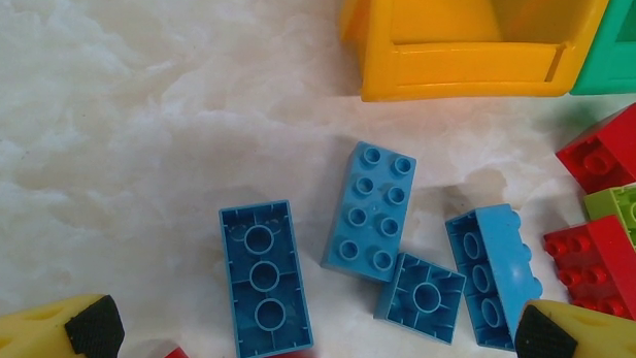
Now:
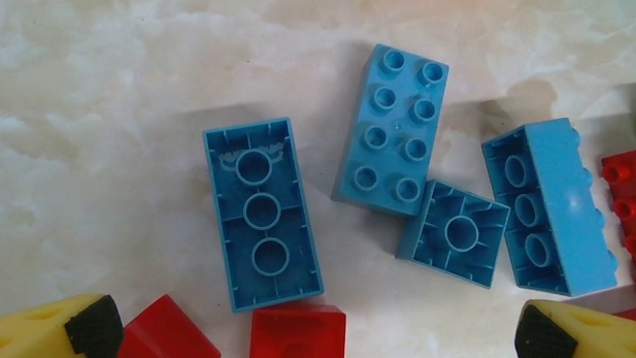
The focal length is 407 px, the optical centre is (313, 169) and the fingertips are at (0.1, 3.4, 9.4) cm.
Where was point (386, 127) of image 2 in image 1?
[365, 208]
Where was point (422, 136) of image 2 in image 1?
[394, 216]
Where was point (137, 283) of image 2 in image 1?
[155, 336]
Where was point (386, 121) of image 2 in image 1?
[365, 203]
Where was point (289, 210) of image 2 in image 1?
[286, 276]
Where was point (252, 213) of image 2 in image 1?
[255, 277]
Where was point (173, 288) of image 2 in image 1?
[185, 342]
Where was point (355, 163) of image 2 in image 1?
[340, 237]
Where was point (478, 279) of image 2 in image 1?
[441, 336]
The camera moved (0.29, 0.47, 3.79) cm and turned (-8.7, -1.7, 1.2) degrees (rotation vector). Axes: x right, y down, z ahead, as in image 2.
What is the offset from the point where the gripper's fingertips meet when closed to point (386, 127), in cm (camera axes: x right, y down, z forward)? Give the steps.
In image 1: (365, 208)
Lens distortion: small
Without the rotation = (365, 208) rotated by (8.7, 1.7, -1.2) degrees = (377, 145)
Shift in y = 145 - 127 = 18 px
Pixels from centre = 145 - 169 = -24 px
Depth = (focal length × move down - pixels from centre × move ahead) / shift = (407 × 0.47 - (-24) × 3.79) / 18 = (191.29 - (-90.96)) / 18 = 282.25 / 18 = 15.7 cm
Right of the camera = (x - centre x) × depth / focal length = (386 - 313) × 15.7 / 407 = 2.8 cm
Down from the camera = (y - centre y) × depth / focal length = (127 - 169) × 15.7 / 407 = -1.6 cm
From the fingertips = (right, down, depth) - fingertips = (2.8, -1.6, 15.7) - (0.1, 3.4, 9.4) = (2.7, -5.0, 6.3) cm
Between the fingers? no
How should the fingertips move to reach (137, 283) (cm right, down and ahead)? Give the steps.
In image 1: (155, 336)
Lens distortion: small
Without the rotation = (155, 336) rotated by (8.7, 1.7, -1.2) degrees = (179, 269)
Shift in x = 179 - 137 = 42 px
Pixels from centre = 179 - 313 = -134 px
Depth = (focal length × move right - pixels from centre × move ahead) / shift = (407 × 0.29 - (-134) × 3.79) / 42 = (118.03 - (-507.86)) / 42 = 625.89 / 42 = 14.9 cm
Right of the camera = (x - centre x) × depth / focal length = (137 - 313) × 14.9 / 407 = -6.4 cm
Down from the camera = (y - centre y) × depth / focal length = (283 - 169) × 14.9 / 407 = 4.2 cm
From the fingertips = (right, down, depth) - fingertips = (-6.4, 4.2, 14.9) - (0.1, 3.4, 9.4) = (-6.5, 0.8, 5.5) cm
Between the fingers? no
